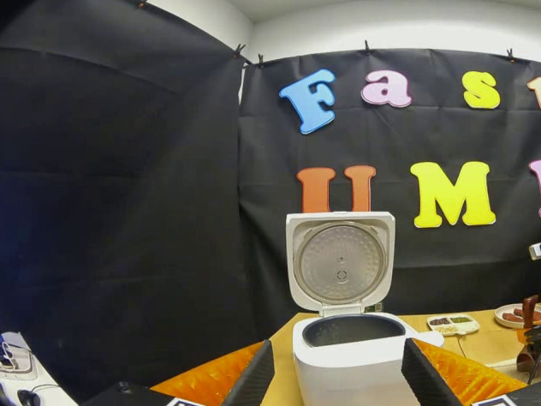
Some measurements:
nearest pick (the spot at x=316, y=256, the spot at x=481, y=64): the spot at x=316, y=256
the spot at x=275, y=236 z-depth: 42.9 inches
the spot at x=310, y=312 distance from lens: 39.9 inches
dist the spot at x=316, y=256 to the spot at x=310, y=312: 24.4 inches
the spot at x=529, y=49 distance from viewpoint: 30.5 inches
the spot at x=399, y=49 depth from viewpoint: 40.3 inches
